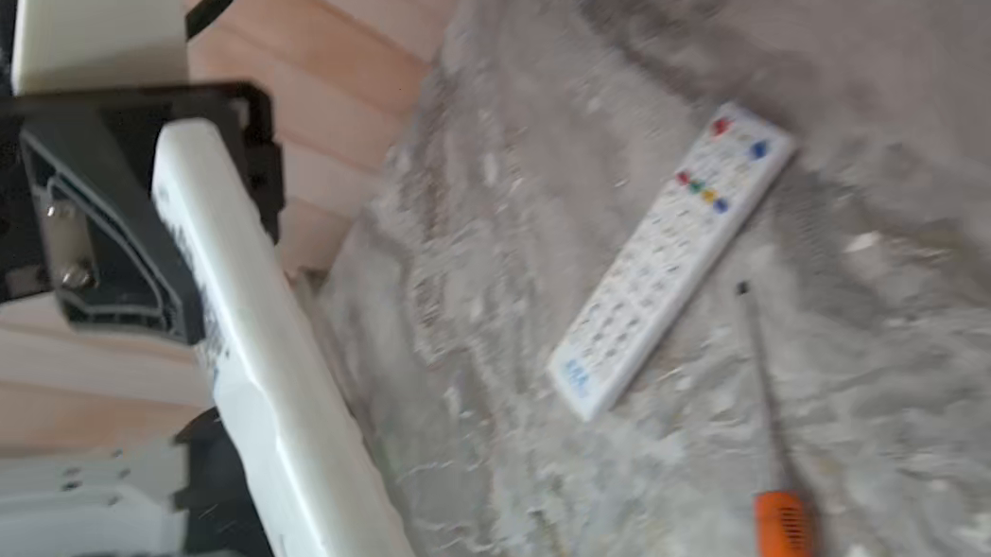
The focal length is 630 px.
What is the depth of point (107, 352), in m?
0.71
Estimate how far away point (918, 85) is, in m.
0.29
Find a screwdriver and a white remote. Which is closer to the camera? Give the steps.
Screwdriver: pixel (787, 539), depth ≈ 26.9 cm
White remote: pixel (723, 177), depth ≈ 33.9 cm
Depths: 26.9 < 33.9
Answer: screwdriver
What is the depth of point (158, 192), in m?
0.17
